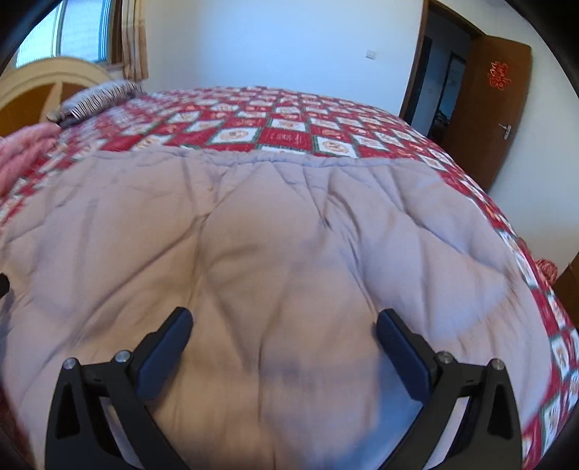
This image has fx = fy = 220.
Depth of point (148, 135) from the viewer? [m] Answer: Somewhere near 0.391 meters.
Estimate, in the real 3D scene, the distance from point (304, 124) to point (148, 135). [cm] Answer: Somewhere around 36.3 centimeters.
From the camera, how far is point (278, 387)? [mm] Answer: Looks like 77 millimeters.
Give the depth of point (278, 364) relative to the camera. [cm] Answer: Approximately 8.2 centimeters.
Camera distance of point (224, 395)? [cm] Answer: 7.4 centimeters.
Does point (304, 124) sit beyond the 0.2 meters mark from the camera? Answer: Yes.
